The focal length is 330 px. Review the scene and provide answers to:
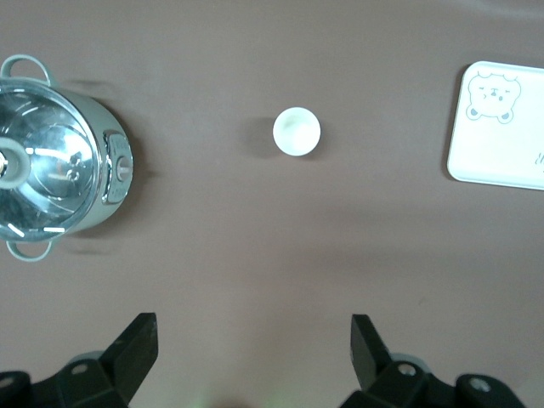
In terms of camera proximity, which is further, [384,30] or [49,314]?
[49,314]

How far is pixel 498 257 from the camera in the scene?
66.5cm

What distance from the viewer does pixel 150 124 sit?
0.609 meters

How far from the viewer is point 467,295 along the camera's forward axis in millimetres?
674

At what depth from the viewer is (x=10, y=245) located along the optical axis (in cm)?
51.7

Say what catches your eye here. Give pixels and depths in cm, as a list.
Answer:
- pot (55, 166): 56.0 cm

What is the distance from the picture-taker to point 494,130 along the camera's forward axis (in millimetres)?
624

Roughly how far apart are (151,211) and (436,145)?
0.561 m

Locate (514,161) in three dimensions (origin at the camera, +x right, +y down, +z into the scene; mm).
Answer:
(465, -89, 632)

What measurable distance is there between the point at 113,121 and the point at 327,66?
39.0 cm

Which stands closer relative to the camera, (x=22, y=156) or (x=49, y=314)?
(x=22, y=156)

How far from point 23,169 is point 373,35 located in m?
0.608

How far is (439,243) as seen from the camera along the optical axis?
657mm

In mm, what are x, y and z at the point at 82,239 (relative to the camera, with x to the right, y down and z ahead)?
(-374, 61, 635)

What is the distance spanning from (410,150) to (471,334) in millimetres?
411

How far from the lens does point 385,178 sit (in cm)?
63.6

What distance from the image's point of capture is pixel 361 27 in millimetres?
596

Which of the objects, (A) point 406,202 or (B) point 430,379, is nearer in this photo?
(B) point 430,379
